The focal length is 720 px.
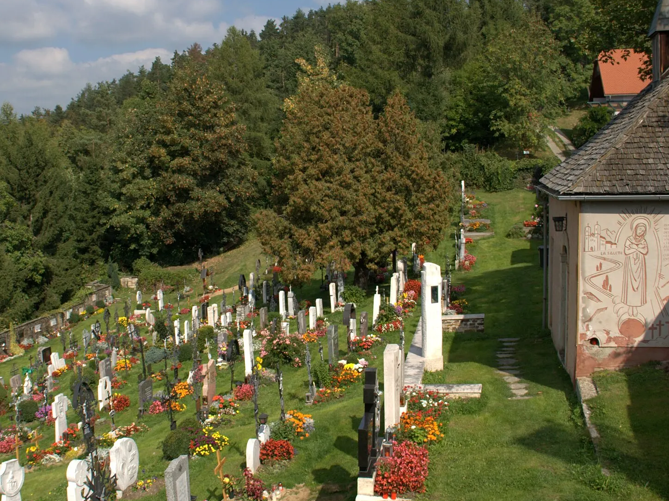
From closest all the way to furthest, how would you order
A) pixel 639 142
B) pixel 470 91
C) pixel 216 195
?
1. pixel 639 142
2. pixel 216 195
3. pixel 470 91

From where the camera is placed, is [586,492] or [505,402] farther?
[505,402]

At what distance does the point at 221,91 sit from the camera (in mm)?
43210

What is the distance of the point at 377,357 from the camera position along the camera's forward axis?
1958 cm

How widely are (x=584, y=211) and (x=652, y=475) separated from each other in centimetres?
547

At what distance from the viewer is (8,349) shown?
3018 centimetres

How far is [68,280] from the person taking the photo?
4269cm

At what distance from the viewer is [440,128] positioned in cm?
4866

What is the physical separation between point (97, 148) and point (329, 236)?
34.7 m

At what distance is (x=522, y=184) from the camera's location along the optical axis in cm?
4568

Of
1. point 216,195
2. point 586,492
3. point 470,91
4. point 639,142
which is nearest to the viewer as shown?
point 586,492

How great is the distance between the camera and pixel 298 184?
26.5m

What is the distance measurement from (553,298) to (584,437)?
716 cm

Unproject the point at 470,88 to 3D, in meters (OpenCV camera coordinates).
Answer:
(9.35, -11.11, 49.89)

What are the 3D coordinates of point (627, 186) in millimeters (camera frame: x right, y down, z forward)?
(5439, -1192, 13577)

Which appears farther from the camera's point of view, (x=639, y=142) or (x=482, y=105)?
(x=482, y=105)

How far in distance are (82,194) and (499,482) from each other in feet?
138

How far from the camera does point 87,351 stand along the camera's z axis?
86.1 ft

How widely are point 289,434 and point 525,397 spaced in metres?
4.80

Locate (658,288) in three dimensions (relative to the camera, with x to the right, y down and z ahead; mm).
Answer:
(6124, 719, 13822)

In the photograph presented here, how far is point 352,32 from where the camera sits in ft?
234

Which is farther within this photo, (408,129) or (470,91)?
(470,91)

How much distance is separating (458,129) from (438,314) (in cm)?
3602
